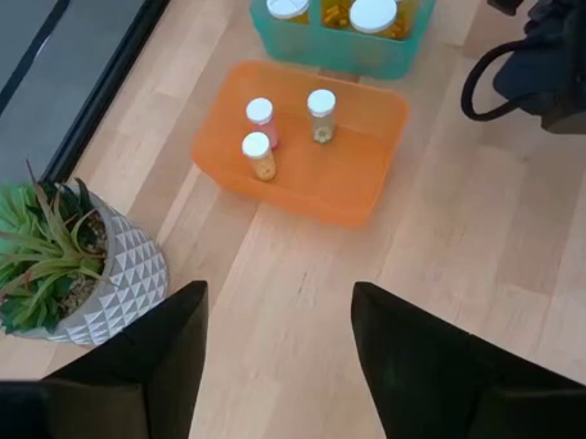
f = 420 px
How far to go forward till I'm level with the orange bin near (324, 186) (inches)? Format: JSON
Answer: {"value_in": 13.3}
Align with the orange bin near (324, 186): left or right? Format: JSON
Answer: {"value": "right"}
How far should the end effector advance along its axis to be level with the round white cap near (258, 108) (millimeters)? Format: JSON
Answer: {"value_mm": 339}
